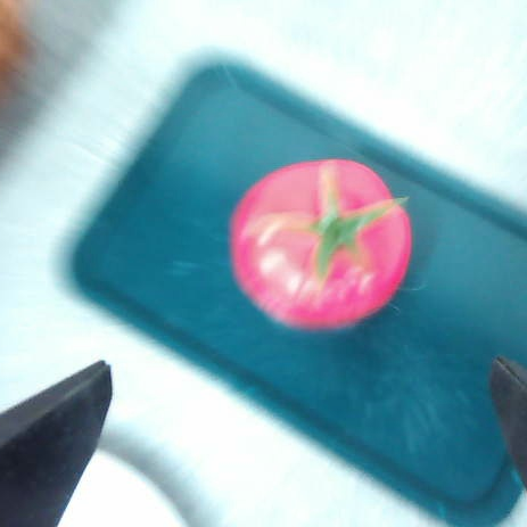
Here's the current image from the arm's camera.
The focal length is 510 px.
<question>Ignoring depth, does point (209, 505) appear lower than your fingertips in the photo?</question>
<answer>yes</answer>
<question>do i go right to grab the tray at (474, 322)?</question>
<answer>yes</answer>
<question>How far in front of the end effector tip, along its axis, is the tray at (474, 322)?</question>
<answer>approximately 12.9 cm</answer>
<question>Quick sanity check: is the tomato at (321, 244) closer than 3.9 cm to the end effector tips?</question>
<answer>no</answer>
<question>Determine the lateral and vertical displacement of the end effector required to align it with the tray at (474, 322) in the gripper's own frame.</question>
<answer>right 8.8 cm, down 5.7 cm</answer>
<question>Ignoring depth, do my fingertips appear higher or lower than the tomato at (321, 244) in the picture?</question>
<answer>lower</answer>
